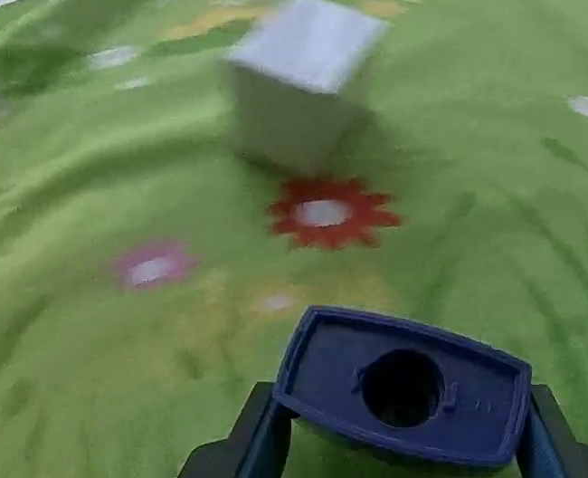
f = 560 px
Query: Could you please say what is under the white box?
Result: A flower-patterned cloth
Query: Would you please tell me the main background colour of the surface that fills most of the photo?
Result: Green
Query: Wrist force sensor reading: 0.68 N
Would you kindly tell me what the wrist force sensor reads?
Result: 0.68 N
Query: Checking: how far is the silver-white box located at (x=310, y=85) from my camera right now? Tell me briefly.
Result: That's 6.0in.
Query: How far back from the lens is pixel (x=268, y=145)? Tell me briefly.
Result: Around 7.0in.
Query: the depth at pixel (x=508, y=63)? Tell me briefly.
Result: Around 8.7in.
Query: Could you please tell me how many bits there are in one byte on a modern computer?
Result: Eight bits
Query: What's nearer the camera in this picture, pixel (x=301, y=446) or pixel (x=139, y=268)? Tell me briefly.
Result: The nearer one is pixel (x=301, y=446).
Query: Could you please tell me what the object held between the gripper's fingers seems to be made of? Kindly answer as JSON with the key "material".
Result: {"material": "plastic"}
